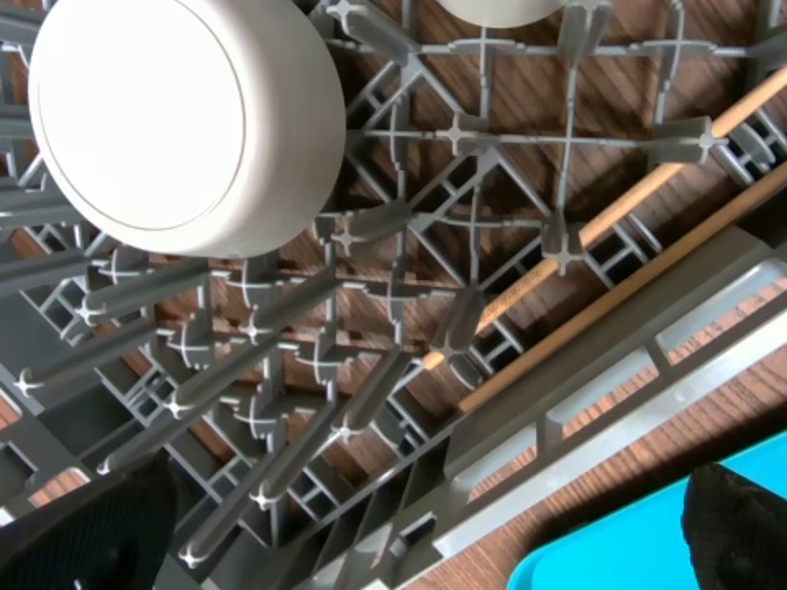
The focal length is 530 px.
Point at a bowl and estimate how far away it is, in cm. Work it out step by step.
Location: (171, 122)
Endpoints: (33, 129), (345, 129)
Span in the image = 345 - 33 = 312 px
Actual span ~ 11.2 cm
Depth = focal length * actual span / span in the image = 530 * 11.2 / 312 = 19.0 cm
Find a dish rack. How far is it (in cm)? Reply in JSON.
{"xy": [694, 377], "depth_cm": 16.4}
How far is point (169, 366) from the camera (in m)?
0.31
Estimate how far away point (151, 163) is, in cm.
18.6
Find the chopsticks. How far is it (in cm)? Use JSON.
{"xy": [645, 279], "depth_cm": 24.2}
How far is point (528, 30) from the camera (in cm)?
22.9
